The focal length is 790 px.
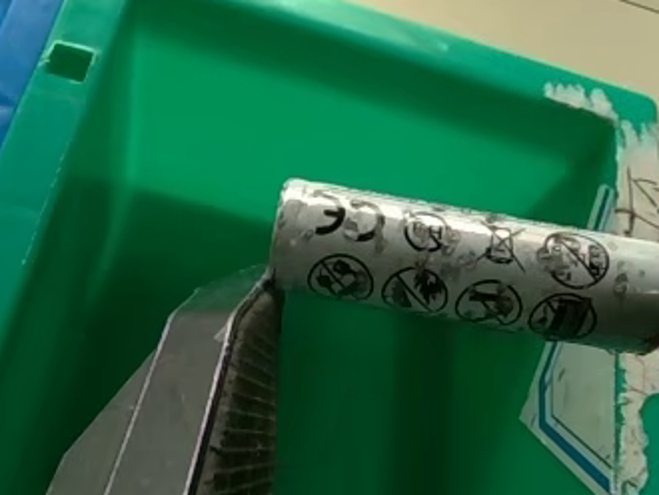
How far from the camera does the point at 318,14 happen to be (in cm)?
15.0

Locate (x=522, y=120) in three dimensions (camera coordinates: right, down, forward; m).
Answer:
(0.040, -0.027, 0.164)

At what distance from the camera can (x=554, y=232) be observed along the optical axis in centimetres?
9.7

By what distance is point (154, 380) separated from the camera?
71 millimetres

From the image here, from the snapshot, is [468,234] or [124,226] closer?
[468,234]

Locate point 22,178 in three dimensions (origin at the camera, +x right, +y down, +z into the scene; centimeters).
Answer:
(-4.8, -1.1, 12.3)

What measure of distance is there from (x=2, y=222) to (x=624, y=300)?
0.089 meters

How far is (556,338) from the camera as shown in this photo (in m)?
0.098

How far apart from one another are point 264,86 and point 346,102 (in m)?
0.017

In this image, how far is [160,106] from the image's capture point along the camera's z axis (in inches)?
6.67

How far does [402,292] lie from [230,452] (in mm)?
36

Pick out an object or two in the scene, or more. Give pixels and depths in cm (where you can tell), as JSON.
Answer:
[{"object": "green bin", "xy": [102, 338]}, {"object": "battery", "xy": [472, 272], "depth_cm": 9.5}]

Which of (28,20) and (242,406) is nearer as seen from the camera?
(242,406)

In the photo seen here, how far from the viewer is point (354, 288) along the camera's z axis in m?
0.096

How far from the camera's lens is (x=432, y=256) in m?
0.095

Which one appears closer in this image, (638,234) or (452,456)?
(638,234)

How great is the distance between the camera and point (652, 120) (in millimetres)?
166
